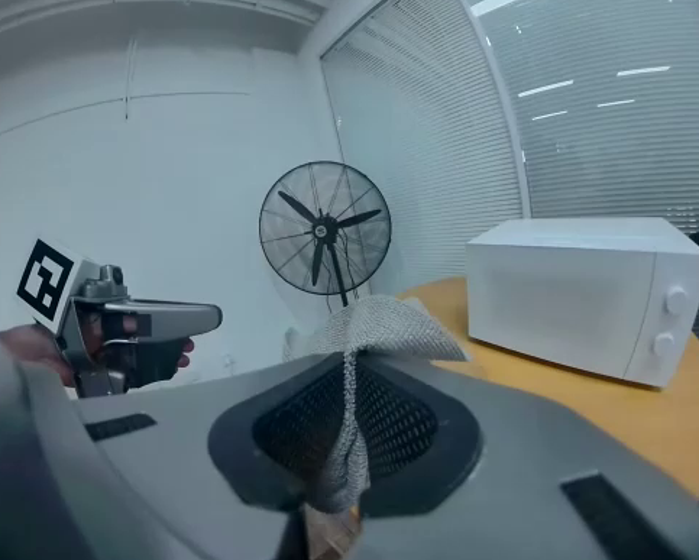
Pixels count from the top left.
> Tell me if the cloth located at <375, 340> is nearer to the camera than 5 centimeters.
no
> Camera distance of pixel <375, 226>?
117.8 centimeters
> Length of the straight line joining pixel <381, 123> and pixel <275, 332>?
148.1 centimeters
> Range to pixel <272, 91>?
116.5 centimeters
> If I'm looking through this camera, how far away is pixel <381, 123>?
107.4 centimeters
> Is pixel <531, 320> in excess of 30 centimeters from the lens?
yes
